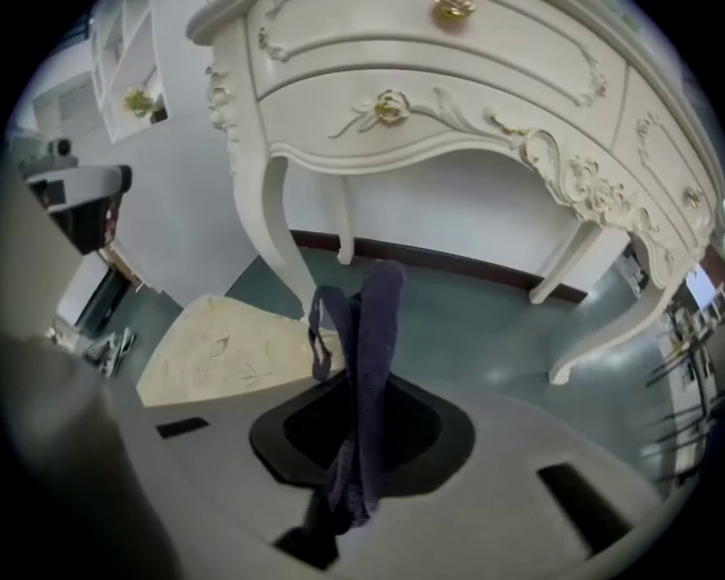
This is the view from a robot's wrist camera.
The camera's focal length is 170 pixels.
[request] Tell me which of the surface at column 416, row 182 and the dark blue cloth located at column 372, row 340 is more distant from the lens. Tell me briefly.
[reply] The farther one is the surface at column 416, row 182.
[request] Tell me which of the surface at column 356, row 364 and the surface at column 262, row 192 is more distant from the lens. Tell me briefly.
[reply] The farther one is the surface at column 262, row 192.
[request] Tell me which of the surface at column 454, row 182 and the surface at column 344, row 138 is more distant from the lens. Tell me briefly.
[reply] The farther one is the surface at column 454, row 182.
[request] Tell me which of the surface at column 299, row 171 and the surface at column 290, row 148 is more distant from the lens. Tell me briefly.
[reply] The farther one is the surface at column 299, row 171.
